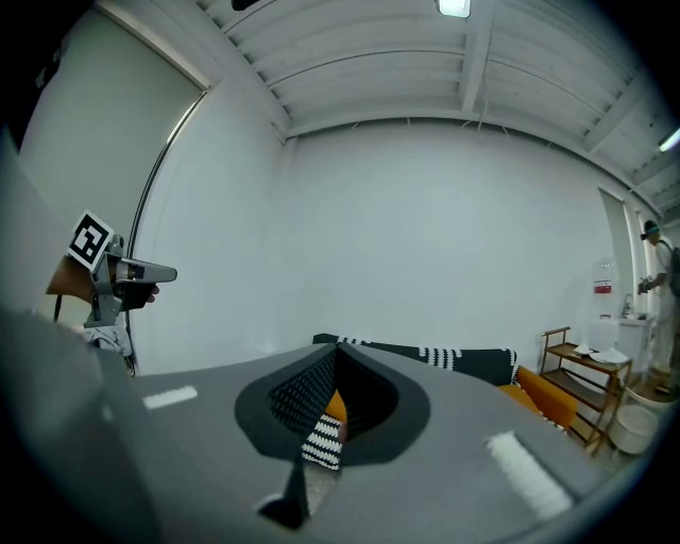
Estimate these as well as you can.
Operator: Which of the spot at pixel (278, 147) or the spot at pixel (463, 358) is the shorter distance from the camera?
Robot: the spot at pixel (463, 358)
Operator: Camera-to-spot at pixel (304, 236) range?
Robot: 138 centimetres
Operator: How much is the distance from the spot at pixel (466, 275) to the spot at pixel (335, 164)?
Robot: 146 centimetres
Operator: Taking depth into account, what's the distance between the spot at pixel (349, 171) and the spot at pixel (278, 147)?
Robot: 90 centimetres
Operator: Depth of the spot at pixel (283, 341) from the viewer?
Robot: 132 centimetres
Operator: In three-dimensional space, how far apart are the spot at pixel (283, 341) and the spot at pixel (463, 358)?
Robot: 143 centimetres
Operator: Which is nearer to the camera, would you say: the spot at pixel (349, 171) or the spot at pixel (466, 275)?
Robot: the spot at pixel (466, 275)
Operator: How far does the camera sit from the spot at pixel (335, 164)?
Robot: 138 centimetres
